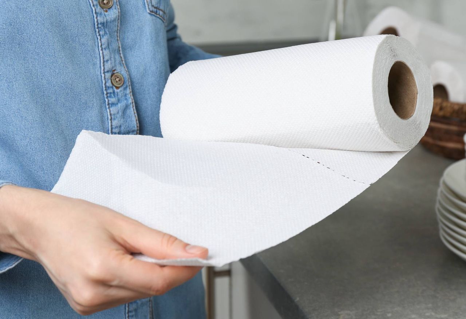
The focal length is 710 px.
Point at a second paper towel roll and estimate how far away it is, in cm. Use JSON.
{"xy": [305, 96], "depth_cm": 54.4}
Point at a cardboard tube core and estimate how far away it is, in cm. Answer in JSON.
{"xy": [402, 90], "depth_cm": 57.3}
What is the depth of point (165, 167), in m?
0.536
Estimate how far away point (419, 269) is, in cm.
63.6
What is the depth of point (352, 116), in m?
0.534
